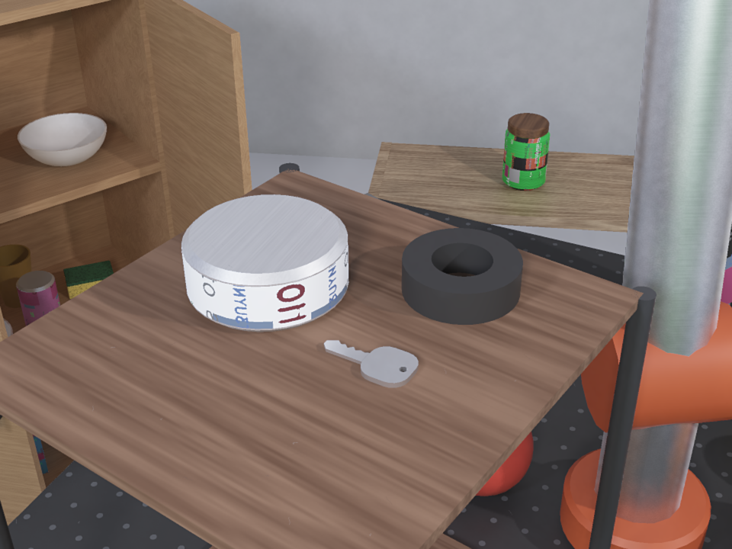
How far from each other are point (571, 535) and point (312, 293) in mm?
332

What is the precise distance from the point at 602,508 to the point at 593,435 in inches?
8.49

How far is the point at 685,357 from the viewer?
2.075 feet

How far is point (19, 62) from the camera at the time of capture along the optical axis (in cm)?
185.6

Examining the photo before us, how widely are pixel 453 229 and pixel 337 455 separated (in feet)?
0.543

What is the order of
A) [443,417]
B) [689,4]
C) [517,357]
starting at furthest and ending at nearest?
[689,4]
[517,357]
[443,417]

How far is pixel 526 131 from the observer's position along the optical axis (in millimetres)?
1505

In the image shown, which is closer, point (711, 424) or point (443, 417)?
point (443, 417)

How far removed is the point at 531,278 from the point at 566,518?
25.5 cm

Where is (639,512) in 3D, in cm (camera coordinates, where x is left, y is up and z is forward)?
(-18.6, -16.2, 70.4)

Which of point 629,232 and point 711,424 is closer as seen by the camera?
point 629,232

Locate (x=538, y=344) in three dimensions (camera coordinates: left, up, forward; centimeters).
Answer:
(-8.4, -3.4, 50.5)

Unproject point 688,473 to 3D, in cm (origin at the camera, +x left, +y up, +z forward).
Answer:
(-23.4, -14.4, 74.9)

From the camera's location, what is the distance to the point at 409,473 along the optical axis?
43.3 centimetres

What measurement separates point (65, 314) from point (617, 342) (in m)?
0.326

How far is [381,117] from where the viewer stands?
3.084 meters

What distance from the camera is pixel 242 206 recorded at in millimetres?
549

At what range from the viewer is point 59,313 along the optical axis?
53.0cm

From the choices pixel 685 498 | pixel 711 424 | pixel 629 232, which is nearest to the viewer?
pixel 629 232

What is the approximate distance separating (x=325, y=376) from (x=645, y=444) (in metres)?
0.280

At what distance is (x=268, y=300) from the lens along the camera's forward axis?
1.640 feet

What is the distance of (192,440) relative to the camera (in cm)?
45.1
